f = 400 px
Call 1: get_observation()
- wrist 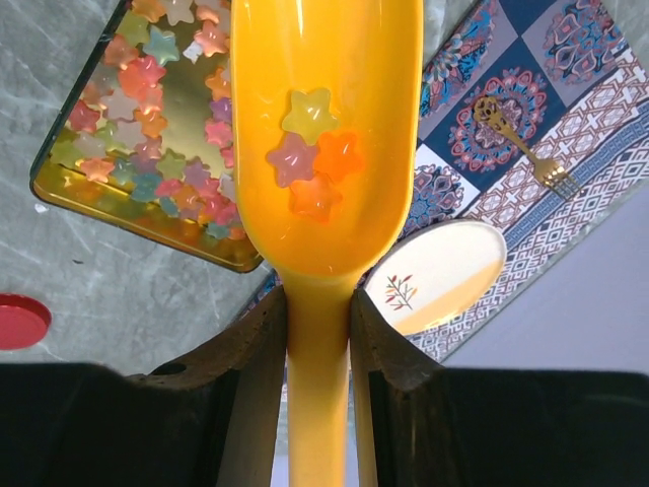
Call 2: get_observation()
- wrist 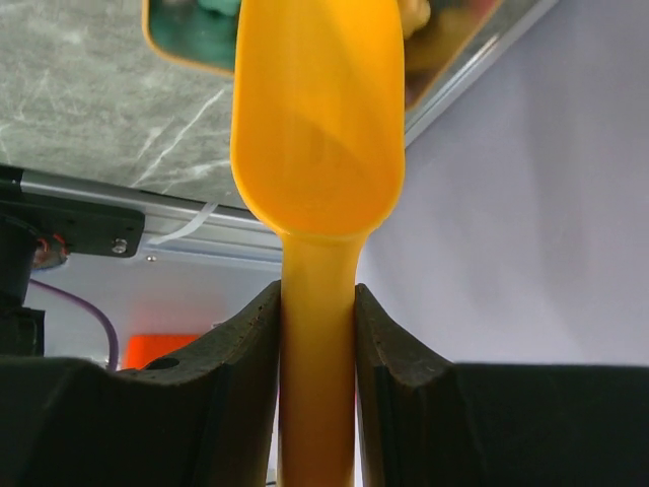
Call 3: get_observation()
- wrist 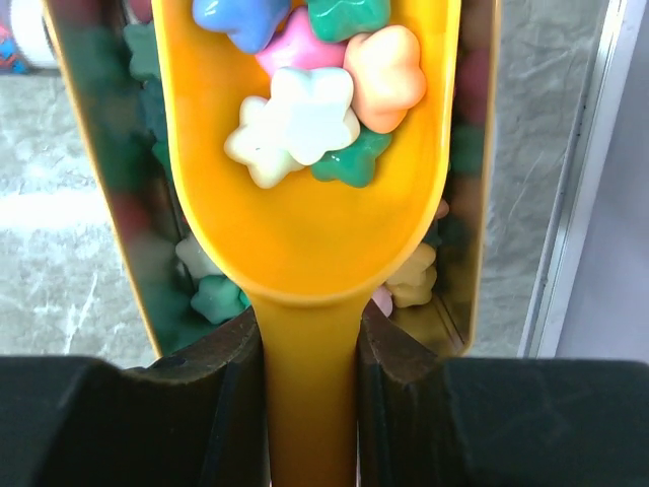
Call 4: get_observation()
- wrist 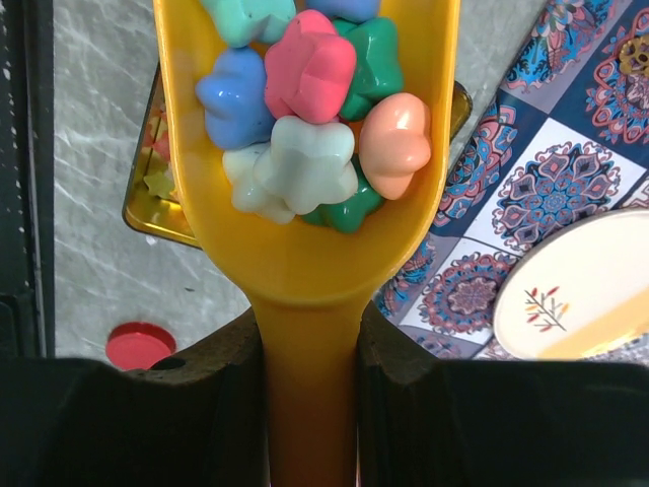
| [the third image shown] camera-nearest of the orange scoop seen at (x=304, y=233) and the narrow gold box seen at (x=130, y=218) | the orange scoop |
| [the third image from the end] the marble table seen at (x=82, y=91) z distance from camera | 20.9 cm |
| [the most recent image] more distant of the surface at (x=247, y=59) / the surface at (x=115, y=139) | the surface at (x=115, y=139) |
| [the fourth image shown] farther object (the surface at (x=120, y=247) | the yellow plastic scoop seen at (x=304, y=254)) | the surface at (x=120, y=247) |
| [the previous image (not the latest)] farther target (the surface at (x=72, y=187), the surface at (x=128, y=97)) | the surface at (x=72, y=187) |
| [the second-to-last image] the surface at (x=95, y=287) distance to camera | 18.6 cm |
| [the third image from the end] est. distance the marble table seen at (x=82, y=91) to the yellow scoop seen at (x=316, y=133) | 16.3 cm |
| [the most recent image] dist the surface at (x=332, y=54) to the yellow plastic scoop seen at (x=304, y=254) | 4.5 cm |
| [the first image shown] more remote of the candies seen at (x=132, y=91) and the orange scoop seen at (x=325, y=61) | the candies |
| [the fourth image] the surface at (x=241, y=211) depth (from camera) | 10.1 cm |
